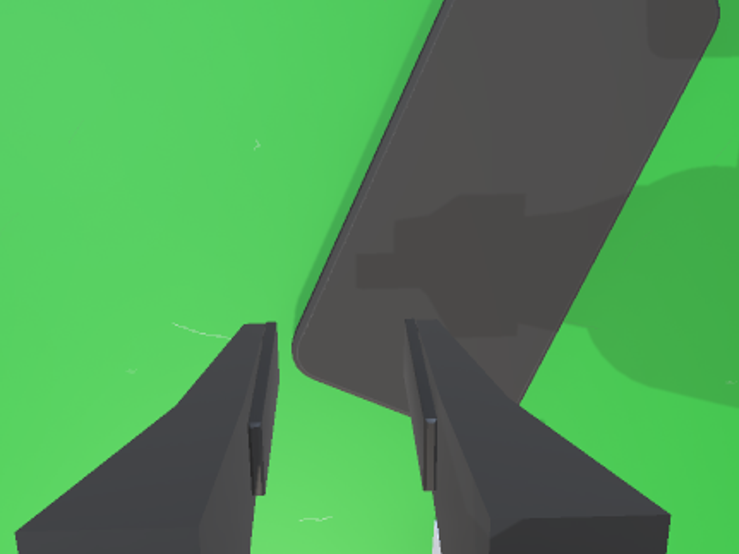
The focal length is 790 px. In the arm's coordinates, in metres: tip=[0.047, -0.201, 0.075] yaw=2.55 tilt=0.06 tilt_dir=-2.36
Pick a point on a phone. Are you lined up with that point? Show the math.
Phone: pixel (506, 153)
Going straight down, the gripper lands at: (335, 225)
Error right in the image ≈ 0.049 m
Error up in the image ≈ 0.022 m
Image right, in the arm's axes = (cos(yaw), sin(yaw)) = (cos(2.55), sin(2.55)) = (-0.830, 0.558)
Image up, in the arm's axes = (-sin(yaw), cos(yaw)) = (-0.558, -0.830)
Move = error right × image right + error up × image up = 0.049 × (-0.830, 0.558) + 0.022 × (-0.558, -0.830) = (-0.053, 0.009) m
Goal = tip + move = (0.047, -0.201) + (-0.053, 0.009) = (-0.006, -0.192) m
Length of the move = √((-0.053)² + 0.009²) = 0.054 m
Lined up (within 0.02 m)? 0.054 ≥ 0.02, so no
